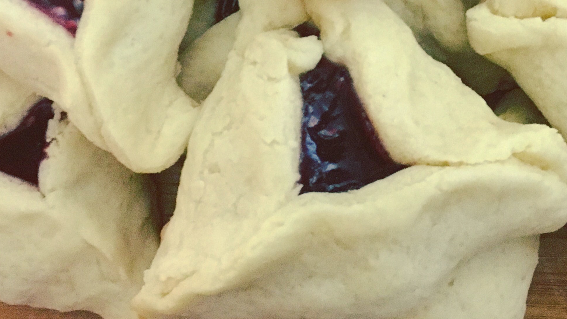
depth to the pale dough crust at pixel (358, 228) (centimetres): 18.8
